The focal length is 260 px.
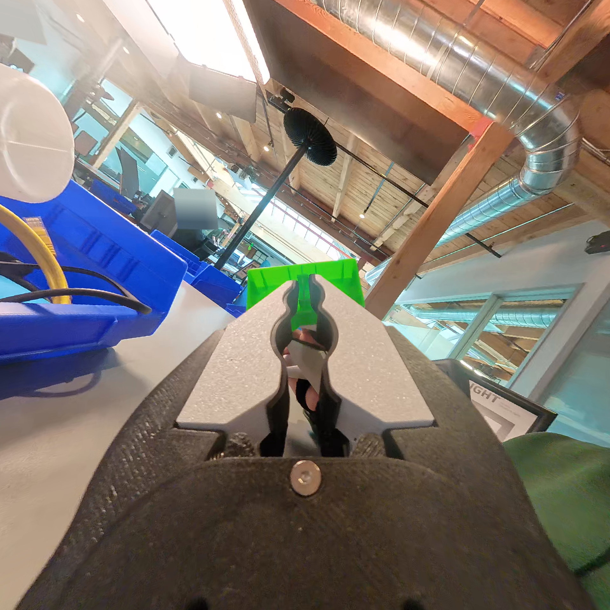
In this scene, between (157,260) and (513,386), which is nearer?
(157,260)

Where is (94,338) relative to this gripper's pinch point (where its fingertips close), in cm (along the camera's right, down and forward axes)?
(-14.8, 3.9, 2.7)

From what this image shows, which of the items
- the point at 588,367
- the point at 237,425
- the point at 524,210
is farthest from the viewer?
the point at 524,210

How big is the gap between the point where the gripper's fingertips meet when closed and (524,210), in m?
4.051

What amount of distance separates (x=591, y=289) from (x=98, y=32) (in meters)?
7.983

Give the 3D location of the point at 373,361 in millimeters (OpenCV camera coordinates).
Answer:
(22, 18, 81)

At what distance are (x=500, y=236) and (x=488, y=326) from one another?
1.366 meters

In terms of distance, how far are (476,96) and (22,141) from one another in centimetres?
214.3

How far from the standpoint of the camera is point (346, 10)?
1557 millimetres

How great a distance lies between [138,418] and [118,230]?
0.255 meters

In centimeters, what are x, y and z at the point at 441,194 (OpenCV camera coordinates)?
(101.0, -82.1, 189.8)

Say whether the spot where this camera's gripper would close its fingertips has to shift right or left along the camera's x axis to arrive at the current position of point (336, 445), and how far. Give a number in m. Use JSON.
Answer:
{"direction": "right", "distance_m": 0.030}

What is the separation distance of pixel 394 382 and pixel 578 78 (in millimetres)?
2987

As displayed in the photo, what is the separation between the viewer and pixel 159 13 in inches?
21.38

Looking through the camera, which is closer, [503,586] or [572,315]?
[503,586]

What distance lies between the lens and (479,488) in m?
0.052

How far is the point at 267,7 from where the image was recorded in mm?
2086

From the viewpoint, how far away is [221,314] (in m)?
0.627

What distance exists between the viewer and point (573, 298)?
1991mm

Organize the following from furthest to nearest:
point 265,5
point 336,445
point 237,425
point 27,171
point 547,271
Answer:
point 547,271 → point 265,5 → point 336,445 → point 27,171 → point 237,425

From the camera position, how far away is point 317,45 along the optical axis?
2.062 m

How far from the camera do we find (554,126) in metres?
1.439

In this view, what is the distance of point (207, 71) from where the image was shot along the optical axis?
0.614 meters

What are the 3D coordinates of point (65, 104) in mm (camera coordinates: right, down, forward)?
(-511, -428, 547)

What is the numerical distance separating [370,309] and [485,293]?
2.154 metres

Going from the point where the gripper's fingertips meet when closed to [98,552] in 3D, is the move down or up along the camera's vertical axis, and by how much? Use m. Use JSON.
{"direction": "down", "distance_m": 0.056}

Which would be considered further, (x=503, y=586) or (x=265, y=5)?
(x=265, y=5)
